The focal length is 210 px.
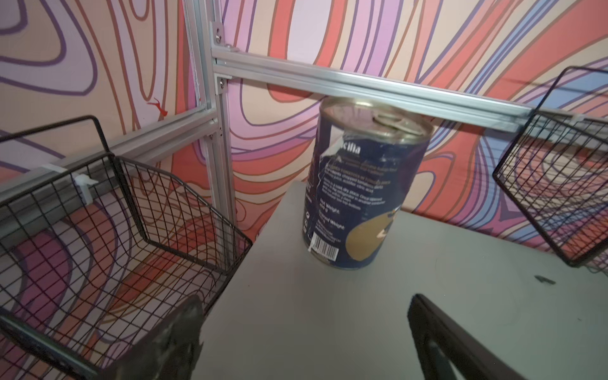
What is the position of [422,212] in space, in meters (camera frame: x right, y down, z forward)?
(0.220, 0.047, 0.404)

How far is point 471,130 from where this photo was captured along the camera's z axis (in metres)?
0.32

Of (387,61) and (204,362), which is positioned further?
(387,61)

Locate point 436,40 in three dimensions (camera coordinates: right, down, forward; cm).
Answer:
(17.1, -17.9, 27.9)

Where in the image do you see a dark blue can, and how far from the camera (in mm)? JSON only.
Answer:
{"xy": [362, 197], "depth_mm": 133}

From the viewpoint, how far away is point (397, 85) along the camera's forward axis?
0.28 metres

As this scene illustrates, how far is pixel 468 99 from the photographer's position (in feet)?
0.87

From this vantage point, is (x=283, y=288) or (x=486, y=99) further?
(x=486, y=99)

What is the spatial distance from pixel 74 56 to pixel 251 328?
266mm

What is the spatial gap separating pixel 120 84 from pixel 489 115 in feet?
1.45

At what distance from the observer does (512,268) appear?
7.76 inches

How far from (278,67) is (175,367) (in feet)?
1.04

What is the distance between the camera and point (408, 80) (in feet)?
1.01

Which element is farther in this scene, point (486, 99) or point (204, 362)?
point (486, 99)

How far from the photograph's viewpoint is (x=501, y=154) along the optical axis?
32.6cm

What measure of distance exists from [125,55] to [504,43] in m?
0.45

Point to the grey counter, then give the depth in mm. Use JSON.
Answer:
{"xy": [362, 313], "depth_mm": 148}

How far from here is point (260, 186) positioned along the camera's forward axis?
1.501 feet

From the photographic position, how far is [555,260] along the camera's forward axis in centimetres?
21.0
